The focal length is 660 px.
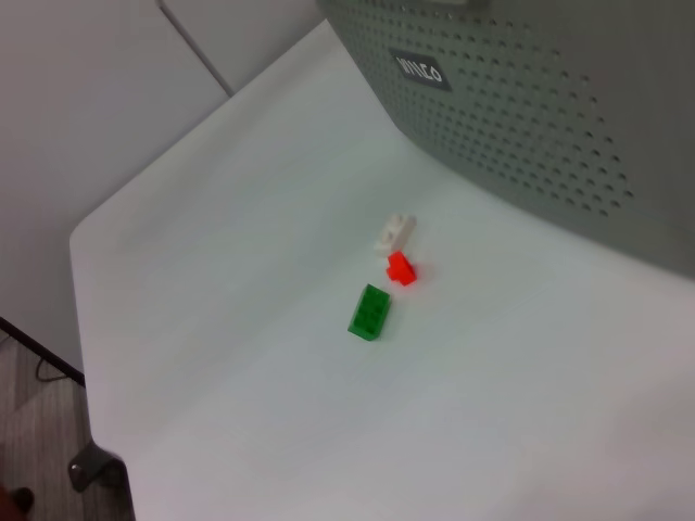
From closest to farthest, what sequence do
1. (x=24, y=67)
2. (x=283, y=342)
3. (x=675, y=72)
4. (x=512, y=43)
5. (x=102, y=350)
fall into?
(x=675, y=72) < (x=512, y=43) < (x=283, y=342) < (x=102, y=350) < (x=24, y=67)

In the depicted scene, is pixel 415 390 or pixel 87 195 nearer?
pixel 415 390

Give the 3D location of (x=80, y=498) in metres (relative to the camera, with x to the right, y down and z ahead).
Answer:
(-0.693, 0.597, 1.685)

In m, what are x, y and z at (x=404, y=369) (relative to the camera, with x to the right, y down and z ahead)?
(0.028, 0.059, 0.367)

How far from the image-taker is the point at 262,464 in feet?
1.242

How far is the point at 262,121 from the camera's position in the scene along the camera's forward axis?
0.696 metres

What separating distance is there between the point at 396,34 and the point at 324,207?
0.195 meters

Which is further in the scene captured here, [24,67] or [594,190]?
[24,67]

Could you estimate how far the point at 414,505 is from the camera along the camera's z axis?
0.311 m

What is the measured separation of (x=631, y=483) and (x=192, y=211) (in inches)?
19.08

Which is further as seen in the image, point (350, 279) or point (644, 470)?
point (350, 279)

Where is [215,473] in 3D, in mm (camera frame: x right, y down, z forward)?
(-82, 125, 394)

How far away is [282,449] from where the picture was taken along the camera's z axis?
0.377 m

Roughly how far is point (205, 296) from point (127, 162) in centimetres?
32.8

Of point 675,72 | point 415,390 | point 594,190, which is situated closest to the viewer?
point 675,72

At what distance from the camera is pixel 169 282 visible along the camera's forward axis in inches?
22.66

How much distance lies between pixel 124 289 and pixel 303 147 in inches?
8.37

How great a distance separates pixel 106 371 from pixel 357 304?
239 mm

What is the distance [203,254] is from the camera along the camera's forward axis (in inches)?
22.69

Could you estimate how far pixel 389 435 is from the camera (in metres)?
0.344

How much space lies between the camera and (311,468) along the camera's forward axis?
358 millimetres

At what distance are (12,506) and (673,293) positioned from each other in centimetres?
189.7

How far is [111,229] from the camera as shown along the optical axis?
72.4 cm
